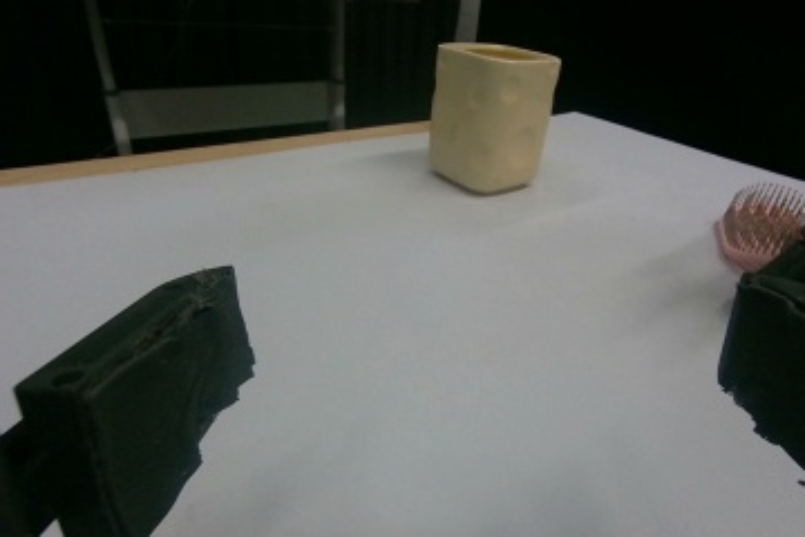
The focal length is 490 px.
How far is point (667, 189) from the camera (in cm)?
48.3
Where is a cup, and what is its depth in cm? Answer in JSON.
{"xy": [497, 79], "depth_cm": 36.2}
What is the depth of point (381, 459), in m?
0.180
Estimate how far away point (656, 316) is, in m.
0.284
